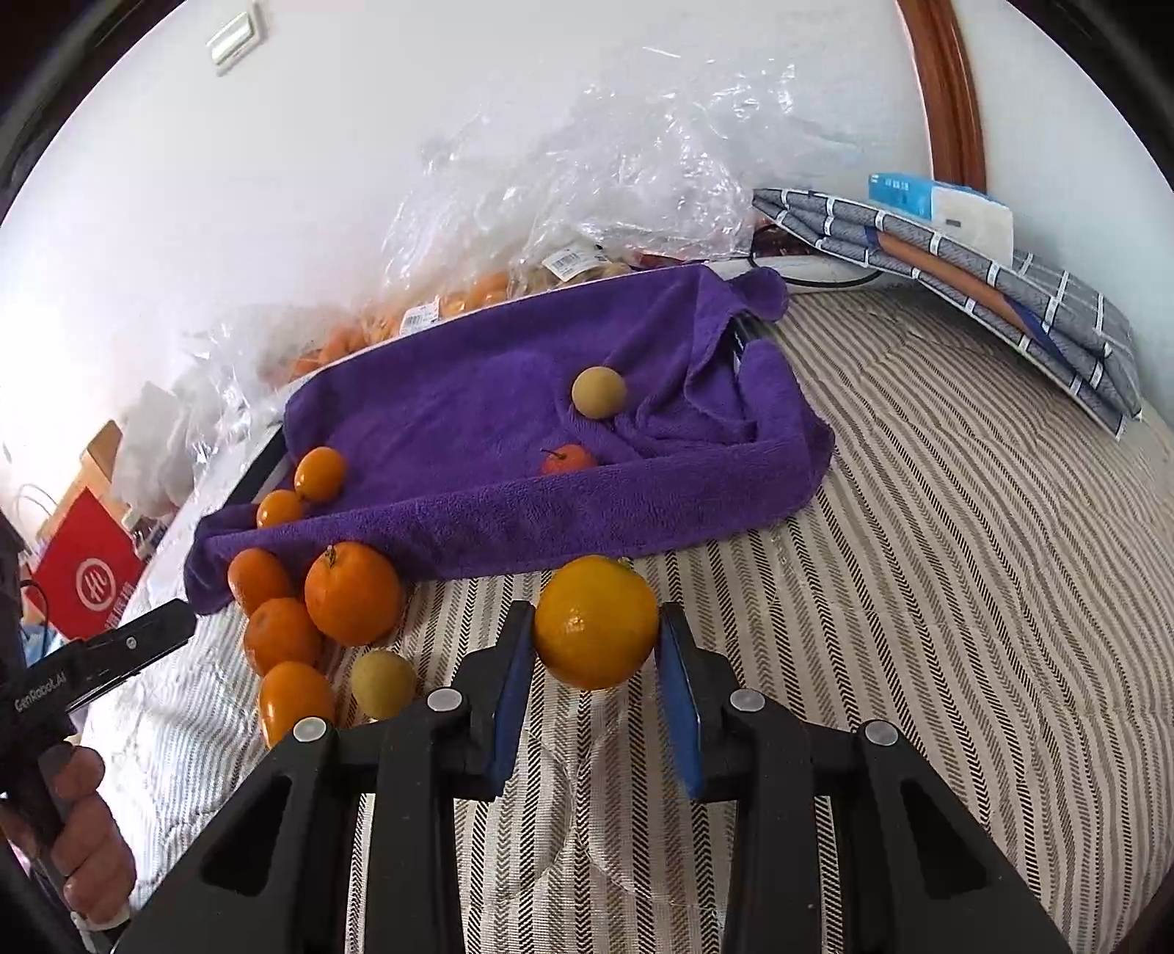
Operator: What distance is the small red fruit located at (560, 459) from the camera at?
Robot: roughly 0.180 m
Operator: How wide does the yellow fruit located at (596, 617) measure?
Robot: roughly 0.031 m
Operator: Give the 3D distance separating the small red fruit located at (560, 459) and the yellow fruit located at (596, 617).
Robot: roughly 0.089 m
